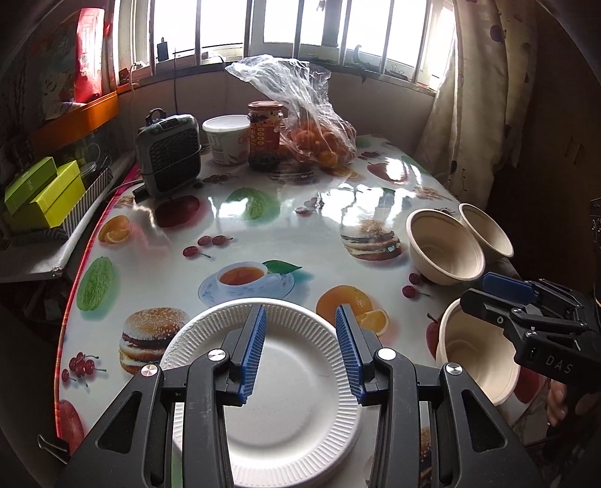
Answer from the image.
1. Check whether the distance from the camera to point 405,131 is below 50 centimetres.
no
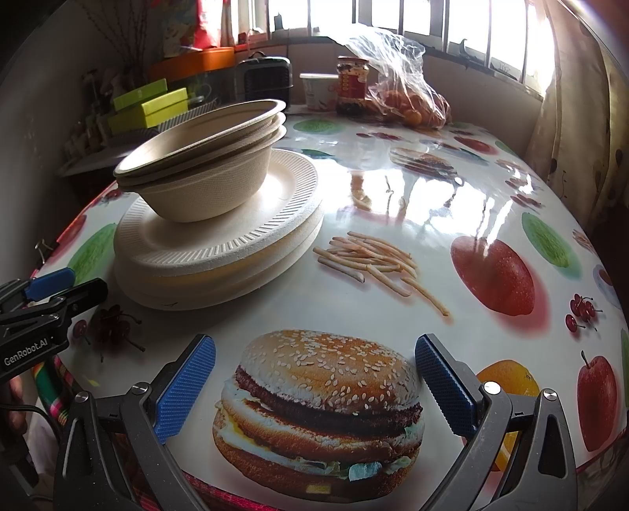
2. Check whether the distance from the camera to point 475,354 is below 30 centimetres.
yes
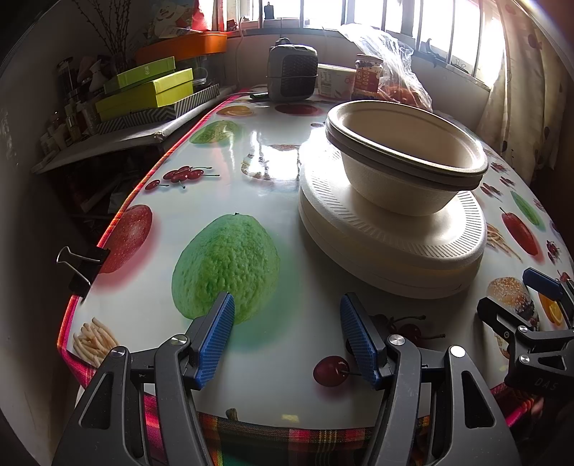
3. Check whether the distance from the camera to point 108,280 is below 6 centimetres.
no
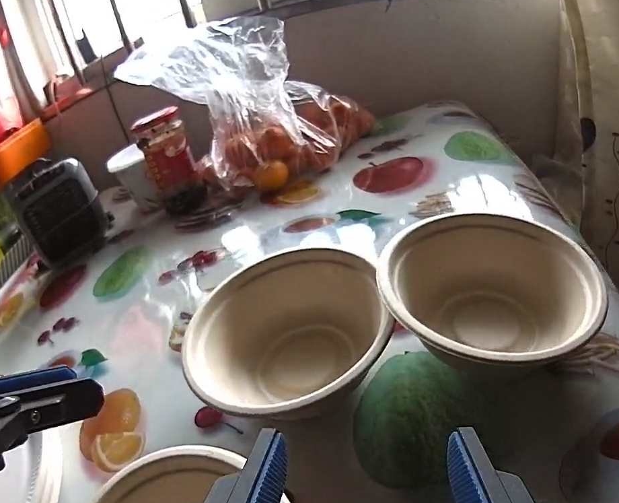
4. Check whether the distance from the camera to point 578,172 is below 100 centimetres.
yes
